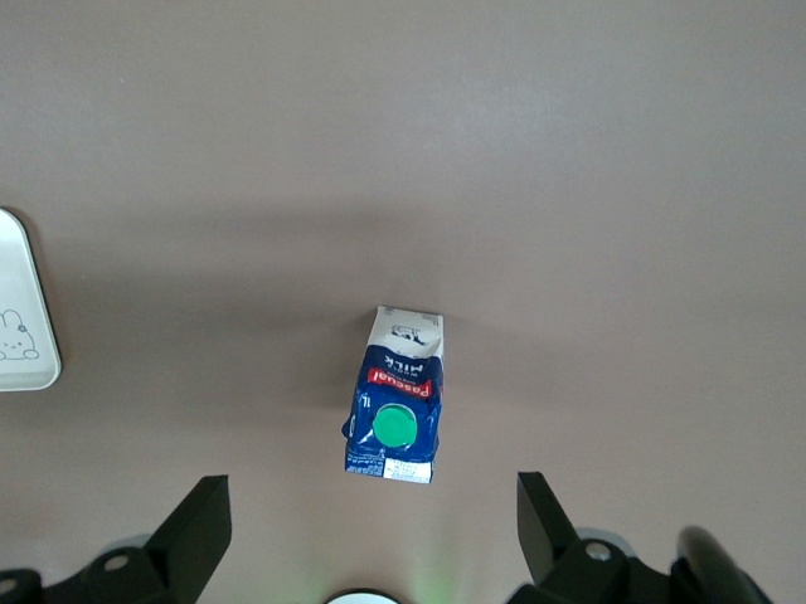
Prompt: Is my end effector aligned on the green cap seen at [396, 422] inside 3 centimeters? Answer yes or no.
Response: No

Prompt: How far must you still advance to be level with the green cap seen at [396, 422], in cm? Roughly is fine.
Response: It's 21 centimeters.

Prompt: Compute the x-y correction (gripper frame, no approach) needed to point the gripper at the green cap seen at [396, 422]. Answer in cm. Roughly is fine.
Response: Go 1 centimeter right and 6 centimeters down.

